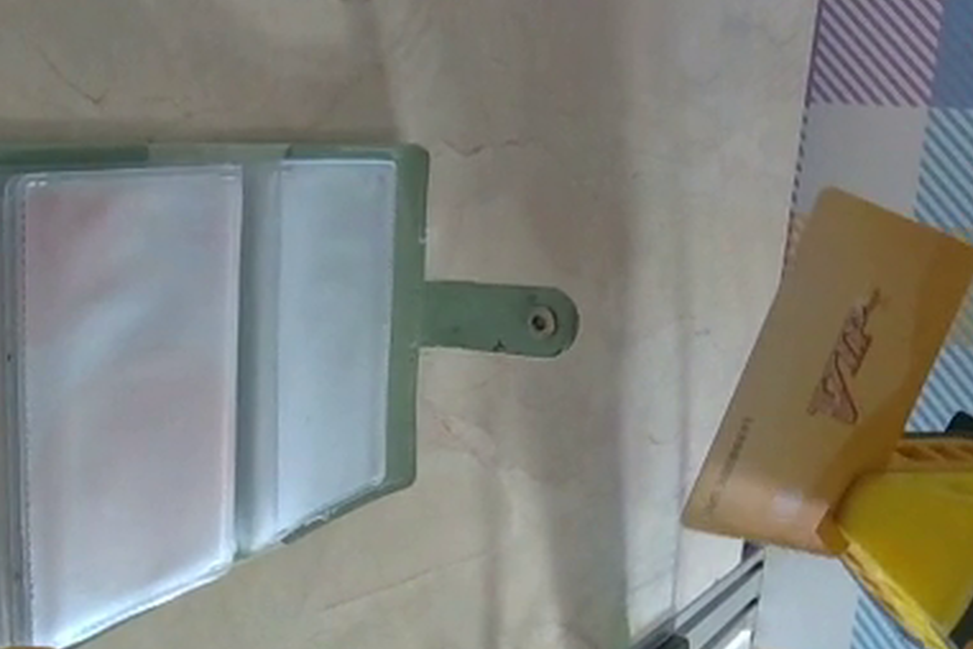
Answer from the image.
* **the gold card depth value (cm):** 23.2
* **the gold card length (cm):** 8.3
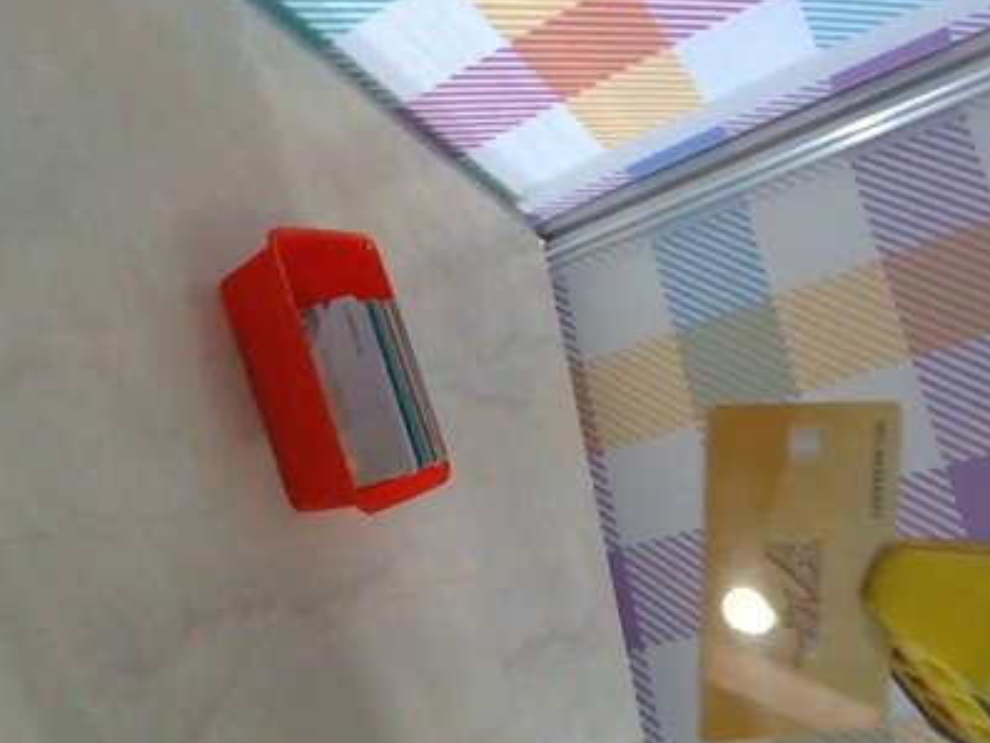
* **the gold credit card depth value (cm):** 24.2
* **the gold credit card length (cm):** 8.3
